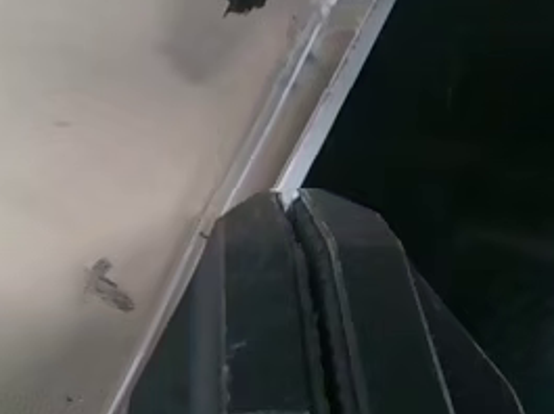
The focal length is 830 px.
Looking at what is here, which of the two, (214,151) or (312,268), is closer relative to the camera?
(312,268)

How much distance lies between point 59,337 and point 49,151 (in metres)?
0.027

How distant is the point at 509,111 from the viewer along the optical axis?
0.109 meters

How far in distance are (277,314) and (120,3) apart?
6.8 centimetres

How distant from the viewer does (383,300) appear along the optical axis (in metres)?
0.076

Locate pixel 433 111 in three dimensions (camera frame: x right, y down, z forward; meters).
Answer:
(0.020, -0.012, 0.109)

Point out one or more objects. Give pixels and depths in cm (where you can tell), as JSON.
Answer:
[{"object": "clear plastic phone case", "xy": [260, 134]}, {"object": "white smartphone", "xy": [527, 157], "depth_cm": 10.4}]

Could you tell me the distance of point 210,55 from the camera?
0.396ft

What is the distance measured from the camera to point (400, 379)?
6.6 centimetres

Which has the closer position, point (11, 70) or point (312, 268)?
point (312, 268)

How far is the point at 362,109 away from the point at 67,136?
0.039m

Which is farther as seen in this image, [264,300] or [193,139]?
[193,139]

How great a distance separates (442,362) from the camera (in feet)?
0.226

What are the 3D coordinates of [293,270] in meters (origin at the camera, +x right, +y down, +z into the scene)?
(0.002, 0.007, 0.088)

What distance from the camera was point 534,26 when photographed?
119 mm

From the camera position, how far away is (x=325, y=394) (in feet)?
0.207

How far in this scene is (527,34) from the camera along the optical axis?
11.8 cm
